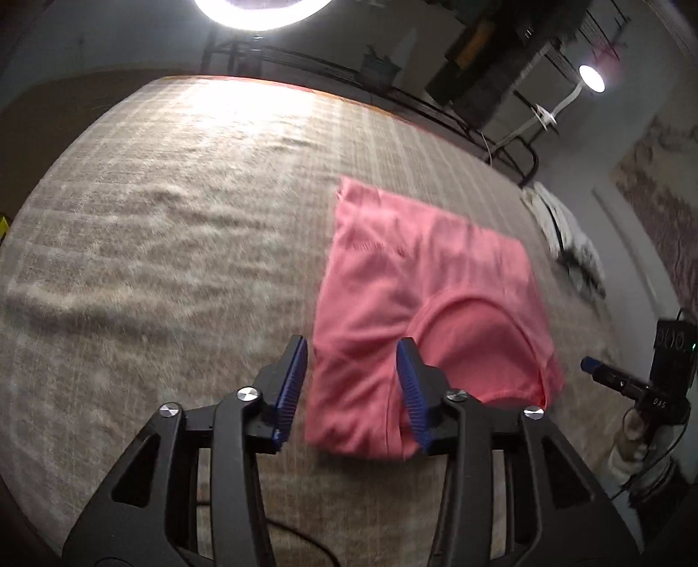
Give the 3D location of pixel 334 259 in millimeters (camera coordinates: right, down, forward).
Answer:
(-10, -12, 183)

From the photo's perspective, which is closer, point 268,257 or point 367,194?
point 268,257

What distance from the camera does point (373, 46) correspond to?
93.3cm

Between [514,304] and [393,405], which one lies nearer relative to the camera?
[393,405]

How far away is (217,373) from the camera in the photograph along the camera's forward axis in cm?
12.8

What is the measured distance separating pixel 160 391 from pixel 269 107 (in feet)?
1.115

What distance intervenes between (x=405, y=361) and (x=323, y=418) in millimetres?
62

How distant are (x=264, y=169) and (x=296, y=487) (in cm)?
24.5

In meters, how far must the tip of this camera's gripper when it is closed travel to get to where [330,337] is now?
0.027

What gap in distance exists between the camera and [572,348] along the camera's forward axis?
27.7 cm

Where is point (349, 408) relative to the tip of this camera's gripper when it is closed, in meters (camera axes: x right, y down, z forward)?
(0.000, 0.037, 0.004)

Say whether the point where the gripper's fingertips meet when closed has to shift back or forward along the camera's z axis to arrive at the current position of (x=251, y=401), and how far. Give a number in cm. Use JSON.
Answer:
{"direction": "back", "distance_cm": 6.1}

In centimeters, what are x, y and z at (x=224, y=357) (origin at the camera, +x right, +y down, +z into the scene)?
(-7.0, 4.6, 13.4)

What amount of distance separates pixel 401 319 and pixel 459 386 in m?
0.064

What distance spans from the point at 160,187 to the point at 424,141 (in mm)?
397

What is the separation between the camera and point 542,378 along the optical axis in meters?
0.197

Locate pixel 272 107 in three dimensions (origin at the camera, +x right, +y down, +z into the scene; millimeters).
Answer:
(-101, -221, 294)

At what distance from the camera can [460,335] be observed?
0.577 feet

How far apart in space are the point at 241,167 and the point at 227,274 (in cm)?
11.4

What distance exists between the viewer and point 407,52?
95.7 centimetres

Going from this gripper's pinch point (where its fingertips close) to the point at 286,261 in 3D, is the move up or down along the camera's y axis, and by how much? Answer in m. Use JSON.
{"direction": "up", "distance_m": 0.045}

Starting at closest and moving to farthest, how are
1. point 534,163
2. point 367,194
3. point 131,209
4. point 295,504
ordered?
point 295,504 → point 131,209 → point 367,194 → point 534,163

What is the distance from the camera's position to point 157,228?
0.158 m

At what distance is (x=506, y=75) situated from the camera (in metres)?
0.563

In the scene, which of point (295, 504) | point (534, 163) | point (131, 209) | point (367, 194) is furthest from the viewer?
point (534, 163)

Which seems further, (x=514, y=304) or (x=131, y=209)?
(x=514, y=304)

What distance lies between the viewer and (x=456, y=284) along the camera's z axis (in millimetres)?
209
